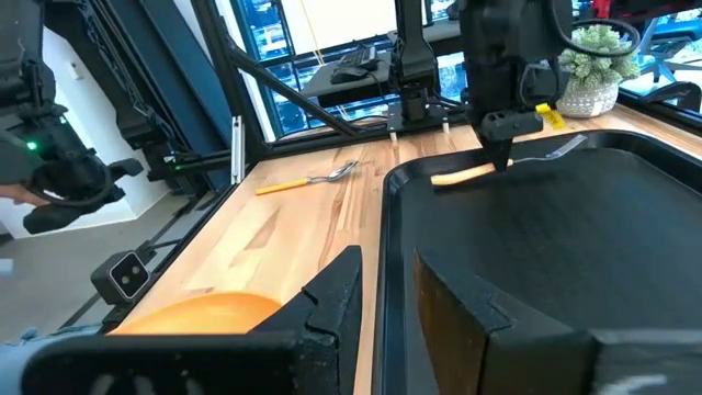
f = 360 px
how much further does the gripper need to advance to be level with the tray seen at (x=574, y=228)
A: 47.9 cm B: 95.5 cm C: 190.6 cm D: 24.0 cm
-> D: 24.0 cm
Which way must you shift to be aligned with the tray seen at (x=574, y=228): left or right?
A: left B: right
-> B: right
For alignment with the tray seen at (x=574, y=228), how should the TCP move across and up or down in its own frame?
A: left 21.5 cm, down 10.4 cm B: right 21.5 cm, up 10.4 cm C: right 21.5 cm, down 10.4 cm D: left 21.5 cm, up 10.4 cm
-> C: right 21.5 cm, down 10.4 cm
